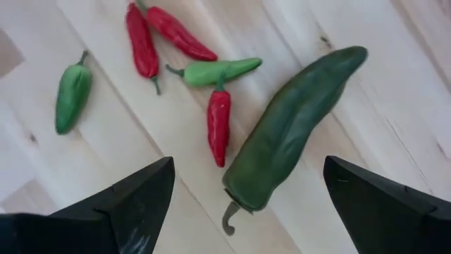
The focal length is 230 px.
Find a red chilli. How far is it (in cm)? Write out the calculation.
Position in the image: (144, 52)
Edge pixels: (132, 52), (154, 47)
Apparent size = sqrt((154 - 132)^2 + (52 - 47)^2) = 23 px
Real size: about 1.5 cm
Depth = focal length * real size / apparent size = 230 * 1.5 / 23 = 15.0 cm
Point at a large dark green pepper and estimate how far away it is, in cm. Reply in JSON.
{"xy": [306, 99], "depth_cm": 14.3}
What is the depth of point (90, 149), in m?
0.177
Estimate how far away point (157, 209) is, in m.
0.087
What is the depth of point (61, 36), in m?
0.168
